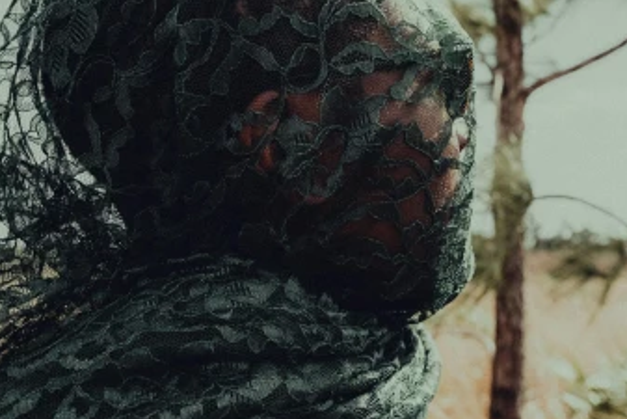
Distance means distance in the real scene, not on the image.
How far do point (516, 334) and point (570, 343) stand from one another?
4.16m

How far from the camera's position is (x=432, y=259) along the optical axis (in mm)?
1278

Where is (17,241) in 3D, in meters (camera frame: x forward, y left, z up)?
(1.29, 0.42, -0.04)

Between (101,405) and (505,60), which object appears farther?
(505,60)

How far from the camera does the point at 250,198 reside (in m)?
1.20

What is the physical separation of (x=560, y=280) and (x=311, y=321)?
11.2 ft

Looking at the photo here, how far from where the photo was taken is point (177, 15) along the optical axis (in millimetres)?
1158

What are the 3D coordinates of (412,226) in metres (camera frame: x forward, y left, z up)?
(1.23, -0.14, -0.02)

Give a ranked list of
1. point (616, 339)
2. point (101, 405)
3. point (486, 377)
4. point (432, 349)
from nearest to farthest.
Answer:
point (101, 405), point (432, 349), point (486, 377), point (616, 339)

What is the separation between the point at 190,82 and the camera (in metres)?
1.16

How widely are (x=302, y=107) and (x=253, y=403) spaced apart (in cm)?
38

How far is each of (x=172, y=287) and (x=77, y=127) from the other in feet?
0.92

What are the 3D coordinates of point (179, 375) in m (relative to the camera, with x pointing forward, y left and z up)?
(1.09, 0.16, -0.20)

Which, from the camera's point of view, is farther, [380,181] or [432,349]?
[432,349]

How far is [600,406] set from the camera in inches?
231

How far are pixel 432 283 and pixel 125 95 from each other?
510 millimetres

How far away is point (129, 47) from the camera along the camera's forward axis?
1.19m

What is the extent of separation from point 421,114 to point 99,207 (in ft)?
1.54

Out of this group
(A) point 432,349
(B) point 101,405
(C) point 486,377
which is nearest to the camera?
(B) point 101,405

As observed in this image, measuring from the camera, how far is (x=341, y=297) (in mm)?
1275

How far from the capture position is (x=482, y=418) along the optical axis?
608cm

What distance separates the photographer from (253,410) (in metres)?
1.10
